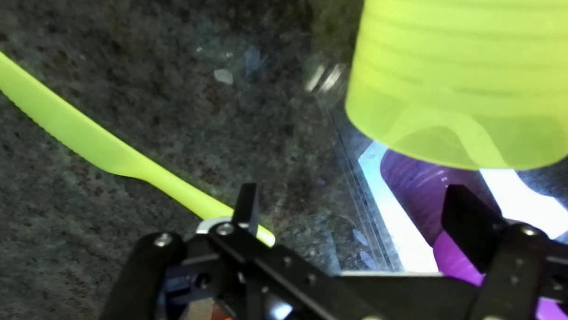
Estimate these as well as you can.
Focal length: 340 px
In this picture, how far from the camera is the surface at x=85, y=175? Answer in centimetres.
It's 17.7 centimetres away.
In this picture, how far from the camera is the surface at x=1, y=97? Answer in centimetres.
It's 14.5 centimetres away.
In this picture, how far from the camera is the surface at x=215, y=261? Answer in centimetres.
It's 11.0 centimetres away.
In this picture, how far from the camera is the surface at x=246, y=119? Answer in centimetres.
It's 16.6 centimetres away.
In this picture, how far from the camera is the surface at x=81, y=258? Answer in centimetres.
It's 21.9 centimetres away.
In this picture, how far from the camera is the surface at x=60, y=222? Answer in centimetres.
It's 19.6 centimetres away.
